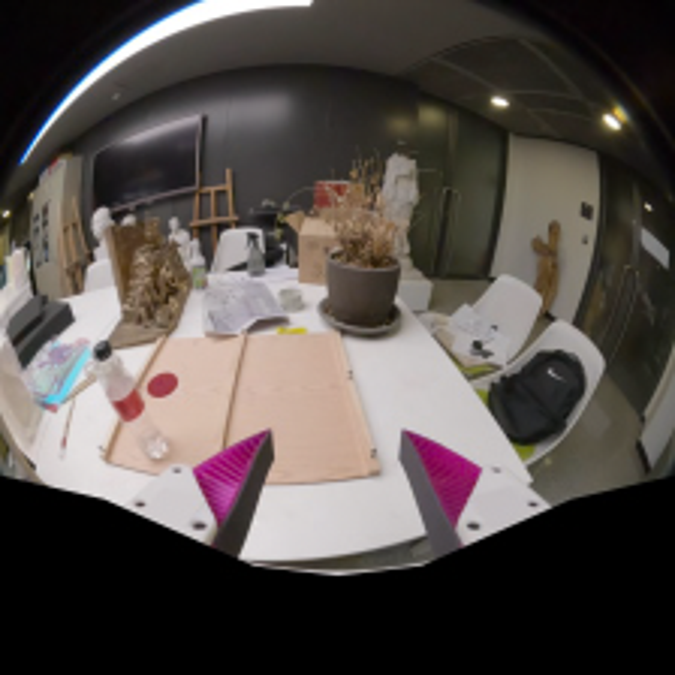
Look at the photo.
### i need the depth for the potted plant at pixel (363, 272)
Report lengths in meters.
Approximately 0.685 meters.

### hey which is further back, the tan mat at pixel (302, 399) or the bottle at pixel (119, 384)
I think the tan mat.

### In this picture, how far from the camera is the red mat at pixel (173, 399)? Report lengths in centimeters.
About 50.5 centimeters.

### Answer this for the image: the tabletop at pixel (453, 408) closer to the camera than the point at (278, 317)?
yep

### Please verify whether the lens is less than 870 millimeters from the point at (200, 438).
yep

